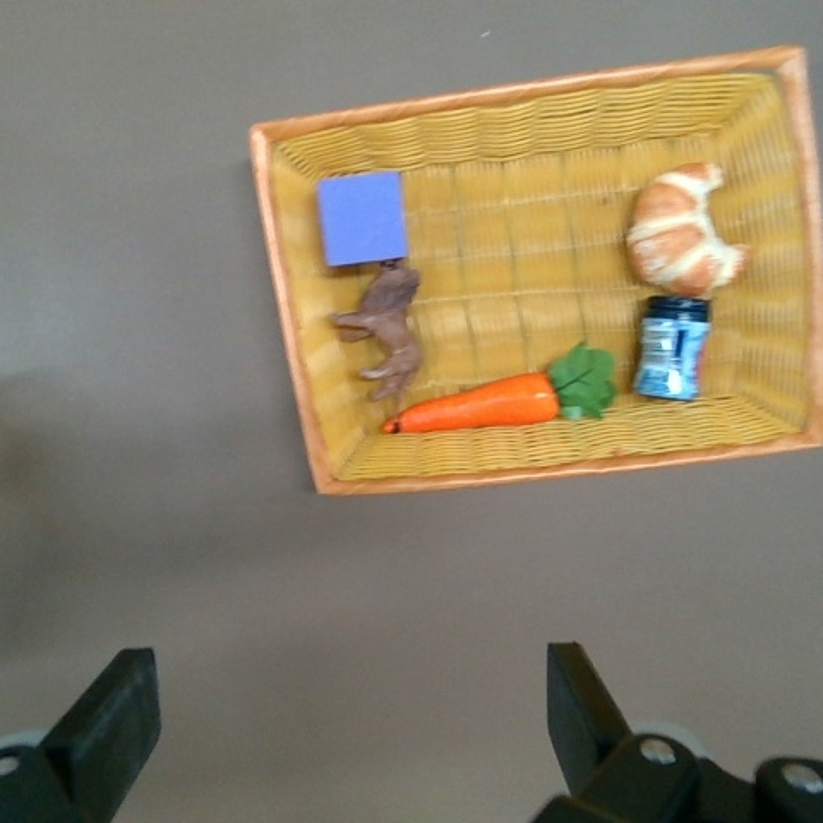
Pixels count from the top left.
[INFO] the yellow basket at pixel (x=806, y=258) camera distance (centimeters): 48
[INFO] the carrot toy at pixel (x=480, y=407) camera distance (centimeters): 54
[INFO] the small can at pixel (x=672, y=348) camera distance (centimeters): 50
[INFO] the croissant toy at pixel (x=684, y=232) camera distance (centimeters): 49
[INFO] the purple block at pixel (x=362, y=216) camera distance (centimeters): 48
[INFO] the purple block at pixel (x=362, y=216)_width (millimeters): 62
